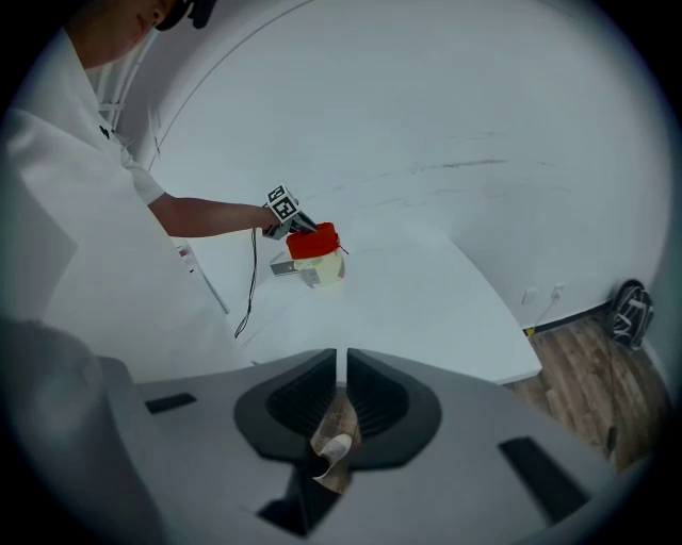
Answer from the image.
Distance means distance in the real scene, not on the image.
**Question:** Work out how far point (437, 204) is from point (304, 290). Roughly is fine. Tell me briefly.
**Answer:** 25 in

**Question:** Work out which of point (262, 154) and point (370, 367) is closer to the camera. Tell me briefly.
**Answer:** The nearer one is point (370, 367).

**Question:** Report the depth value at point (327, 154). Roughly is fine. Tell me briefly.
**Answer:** About 23 in from the camera.

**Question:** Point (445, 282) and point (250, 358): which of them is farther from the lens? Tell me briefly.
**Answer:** I think point (445, 282).

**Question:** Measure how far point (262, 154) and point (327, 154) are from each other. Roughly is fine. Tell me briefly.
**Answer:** Straight line: 13 in.

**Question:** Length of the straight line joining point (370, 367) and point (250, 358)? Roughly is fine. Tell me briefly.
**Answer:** The distance is about 15 in.

